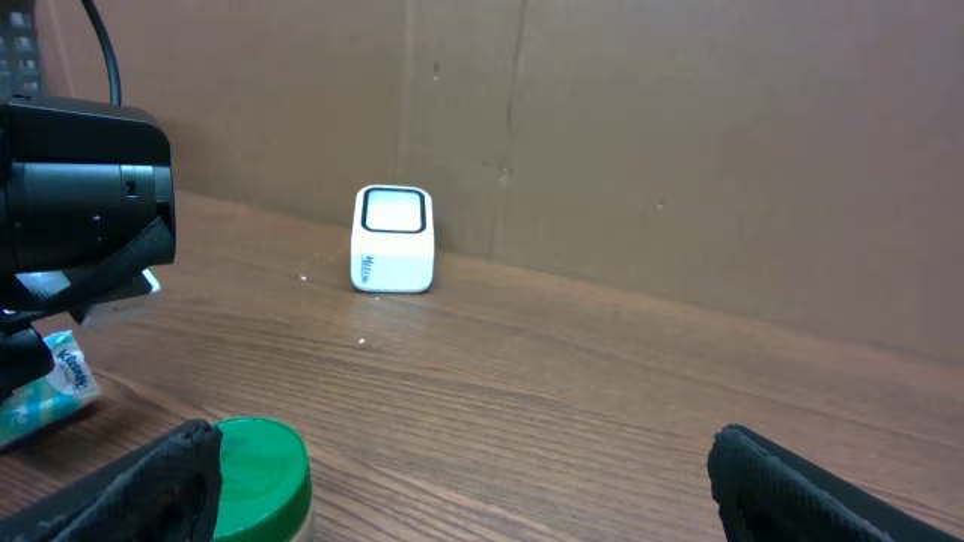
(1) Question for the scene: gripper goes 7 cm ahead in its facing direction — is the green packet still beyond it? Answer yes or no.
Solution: Yes.
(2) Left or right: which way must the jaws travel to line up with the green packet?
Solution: Left.
